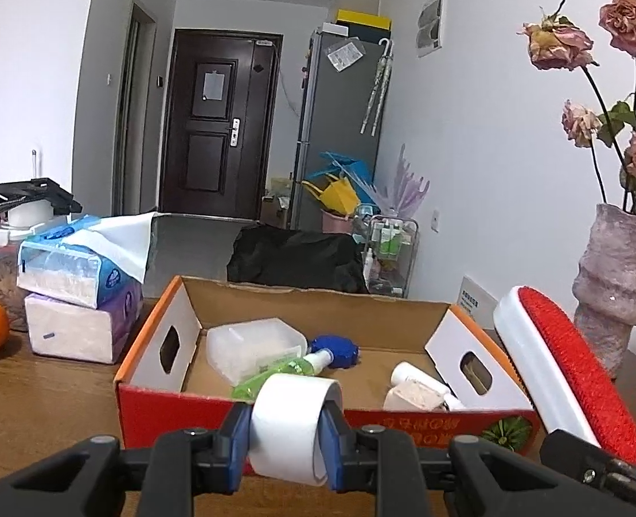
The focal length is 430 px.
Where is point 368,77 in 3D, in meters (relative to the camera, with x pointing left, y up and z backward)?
(-0.372, 1.293, -2.863)

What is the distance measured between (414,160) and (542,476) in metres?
2.323

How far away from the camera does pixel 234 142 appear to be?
14.958 feet

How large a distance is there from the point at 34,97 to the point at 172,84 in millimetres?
2316

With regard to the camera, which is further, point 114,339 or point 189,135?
point 189,135

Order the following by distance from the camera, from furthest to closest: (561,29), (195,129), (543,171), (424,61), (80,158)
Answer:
(195,129) > (80,158) > (424,61) > (543,171) > (561,29)

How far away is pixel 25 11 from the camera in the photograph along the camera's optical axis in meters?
1.951

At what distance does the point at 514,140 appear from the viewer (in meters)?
1.309

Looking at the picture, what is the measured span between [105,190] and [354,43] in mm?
2159

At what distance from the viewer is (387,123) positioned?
2.828m

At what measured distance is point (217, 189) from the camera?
4.660 metres

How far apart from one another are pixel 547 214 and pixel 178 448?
125.5 centimetres

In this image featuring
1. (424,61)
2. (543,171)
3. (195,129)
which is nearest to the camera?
(543,171)

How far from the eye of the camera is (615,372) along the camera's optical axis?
517 millimetres

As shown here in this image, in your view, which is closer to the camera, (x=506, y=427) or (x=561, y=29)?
(x=506, y=427)

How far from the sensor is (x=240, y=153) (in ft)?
15.086

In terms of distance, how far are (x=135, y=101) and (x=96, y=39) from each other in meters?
1.290

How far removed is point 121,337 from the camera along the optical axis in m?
0.408

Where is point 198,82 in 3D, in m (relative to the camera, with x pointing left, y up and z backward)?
(1.264, 1.956, -4.314)

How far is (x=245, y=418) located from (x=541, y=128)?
1.331 metres

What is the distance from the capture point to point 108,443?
8.5 cm

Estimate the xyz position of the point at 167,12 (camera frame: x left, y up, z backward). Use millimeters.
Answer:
(1516, 2651, -3809)

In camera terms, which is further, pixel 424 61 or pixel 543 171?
pixel 424 61
